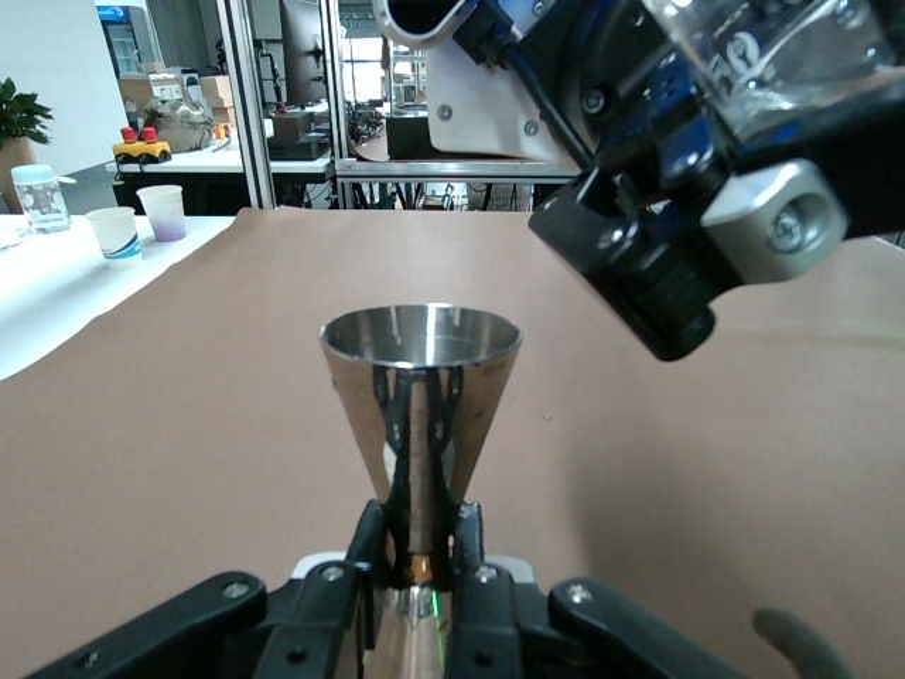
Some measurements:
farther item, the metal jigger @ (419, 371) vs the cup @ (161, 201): cup
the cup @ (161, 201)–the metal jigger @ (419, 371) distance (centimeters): 104.5
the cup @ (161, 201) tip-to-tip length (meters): 0.097
